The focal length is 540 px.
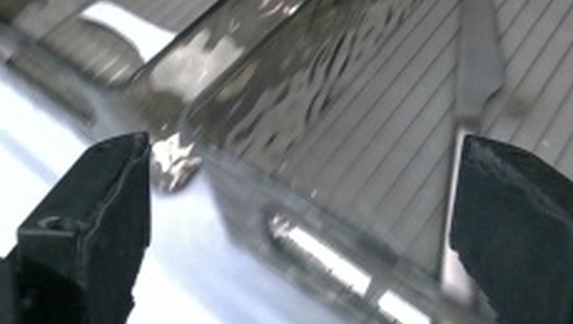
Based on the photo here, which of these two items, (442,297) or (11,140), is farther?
(11,140)

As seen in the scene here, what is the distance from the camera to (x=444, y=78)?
0.27m

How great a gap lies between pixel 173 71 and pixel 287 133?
6.8 centimetres

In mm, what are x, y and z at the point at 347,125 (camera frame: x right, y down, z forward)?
(29, -17, 260)

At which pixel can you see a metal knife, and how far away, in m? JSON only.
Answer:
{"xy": [469, 98], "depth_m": 0.263}

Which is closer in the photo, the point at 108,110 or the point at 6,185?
the point at 108,110

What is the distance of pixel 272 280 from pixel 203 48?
0.317 ft

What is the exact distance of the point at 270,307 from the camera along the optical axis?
21.6 centimetres

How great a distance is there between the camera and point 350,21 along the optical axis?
0.800ft

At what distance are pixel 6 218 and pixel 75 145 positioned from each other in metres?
0.05

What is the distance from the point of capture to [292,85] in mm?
229

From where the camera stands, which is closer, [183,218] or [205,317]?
[205,317]

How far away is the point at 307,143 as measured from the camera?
0.26m

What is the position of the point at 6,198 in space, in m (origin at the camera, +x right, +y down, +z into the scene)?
(-0.137, 0.018, 0.256)

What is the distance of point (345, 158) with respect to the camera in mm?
251

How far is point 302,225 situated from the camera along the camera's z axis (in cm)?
16.3

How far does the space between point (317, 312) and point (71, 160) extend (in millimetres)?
142

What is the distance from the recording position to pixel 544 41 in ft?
0.92
